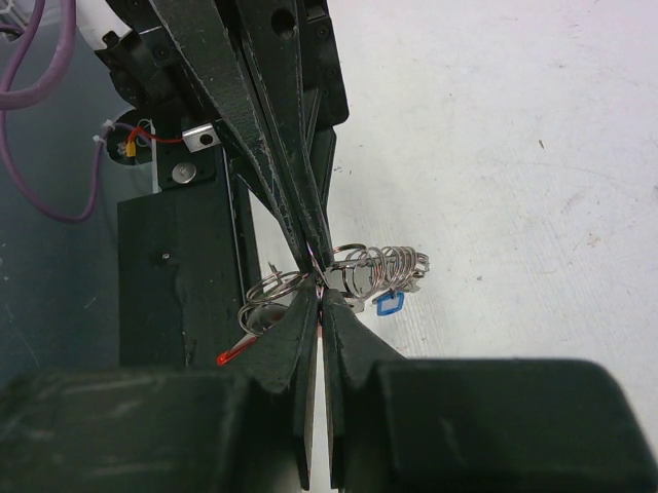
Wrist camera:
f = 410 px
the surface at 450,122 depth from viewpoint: 49.1 centimetres
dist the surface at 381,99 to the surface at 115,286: 38.9 centimetres
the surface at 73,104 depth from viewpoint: 55.9 centimetres
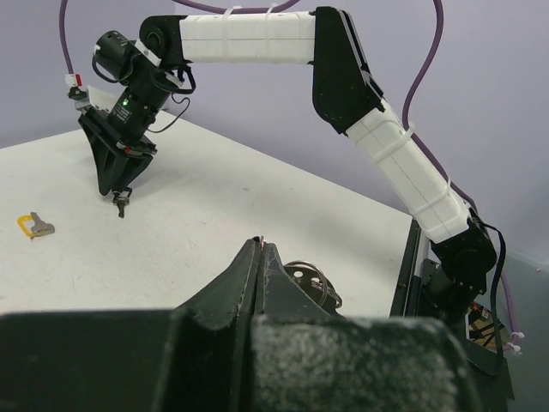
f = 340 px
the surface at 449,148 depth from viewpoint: 69.1 centimetres
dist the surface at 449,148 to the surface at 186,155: 55.1 centimetres
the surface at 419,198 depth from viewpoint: 42.4 centimetres
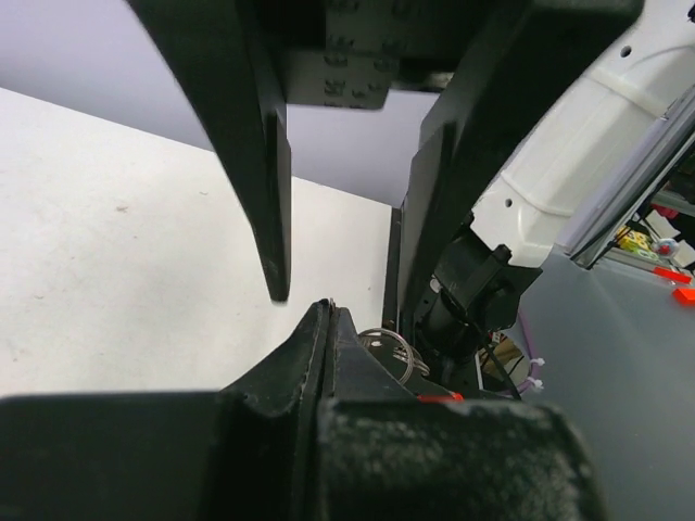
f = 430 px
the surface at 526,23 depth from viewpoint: 8.0 centimetres
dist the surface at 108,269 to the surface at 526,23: 43.3 centimetres
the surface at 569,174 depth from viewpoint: 30.3 centimetres
